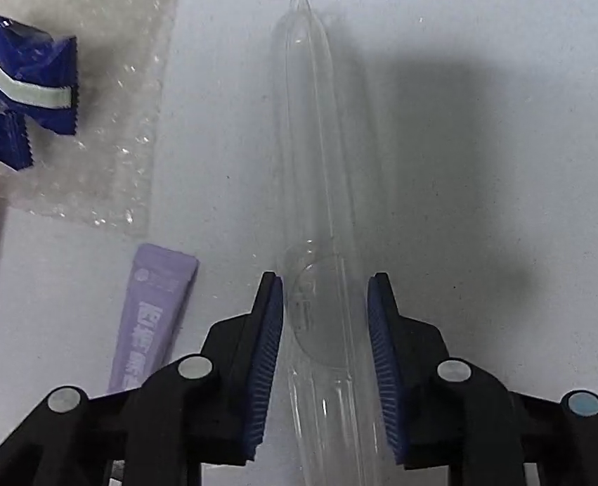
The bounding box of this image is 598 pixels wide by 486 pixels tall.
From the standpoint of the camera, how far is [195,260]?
0.166 m

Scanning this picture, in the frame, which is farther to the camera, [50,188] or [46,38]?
[50,188]

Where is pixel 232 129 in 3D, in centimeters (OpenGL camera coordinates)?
(-2.7, 4.5, -17.0)

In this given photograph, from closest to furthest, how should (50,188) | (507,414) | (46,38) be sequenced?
(507,414) → (46,38) → (50,188)

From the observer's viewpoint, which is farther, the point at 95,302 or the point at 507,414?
the point at 95,302

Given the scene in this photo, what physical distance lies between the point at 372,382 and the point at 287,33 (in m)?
0.147

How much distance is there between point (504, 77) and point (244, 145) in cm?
11.5

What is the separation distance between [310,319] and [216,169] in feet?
0.225

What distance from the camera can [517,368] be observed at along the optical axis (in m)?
0.152

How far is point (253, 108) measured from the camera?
170 millimetres

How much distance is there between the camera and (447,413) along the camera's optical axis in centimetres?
7.1

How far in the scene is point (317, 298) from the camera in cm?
15.8

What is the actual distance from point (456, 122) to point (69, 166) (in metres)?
0.169

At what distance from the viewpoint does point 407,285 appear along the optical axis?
159 mm

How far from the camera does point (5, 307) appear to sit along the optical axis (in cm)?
17.3

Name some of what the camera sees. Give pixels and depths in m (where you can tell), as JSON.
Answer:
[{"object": "blue wrapper", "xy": [10, 81], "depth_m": 0.145}, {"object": "purple sachet", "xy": [153, 321], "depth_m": 0.166}, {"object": "long clear plastic shell", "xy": [311, 117]}]

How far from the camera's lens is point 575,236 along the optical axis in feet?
0.505

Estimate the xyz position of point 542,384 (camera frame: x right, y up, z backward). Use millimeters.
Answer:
(97, -61, -150)
